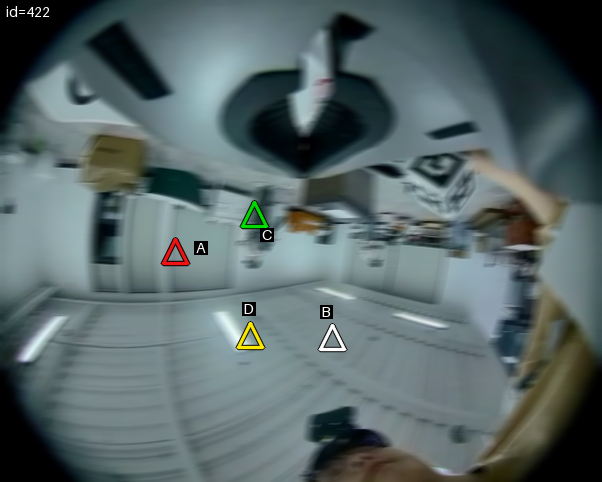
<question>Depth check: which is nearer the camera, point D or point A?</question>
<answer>point D</answer>
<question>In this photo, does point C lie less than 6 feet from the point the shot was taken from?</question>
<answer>no</answer>
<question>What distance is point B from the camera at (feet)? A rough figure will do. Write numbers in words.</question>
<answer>eight feet</answer>
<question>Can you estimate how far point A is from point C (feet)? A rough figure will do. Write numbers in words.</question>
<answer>seven feet</answer>
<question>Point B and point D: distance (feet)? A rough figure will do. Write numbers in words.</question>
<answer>five feet</answer>
